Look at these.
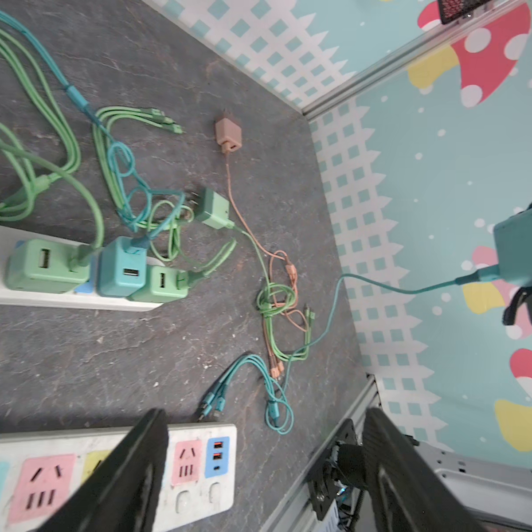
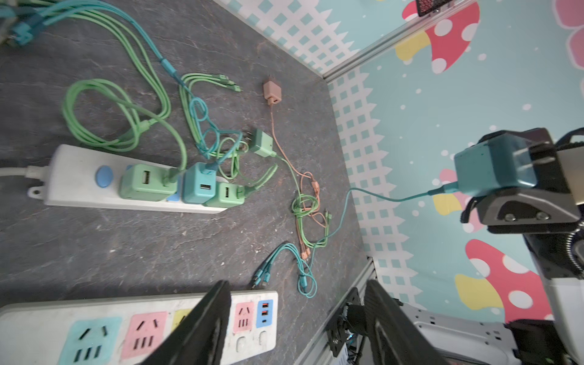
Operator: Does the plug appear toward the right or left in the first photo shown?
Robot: left
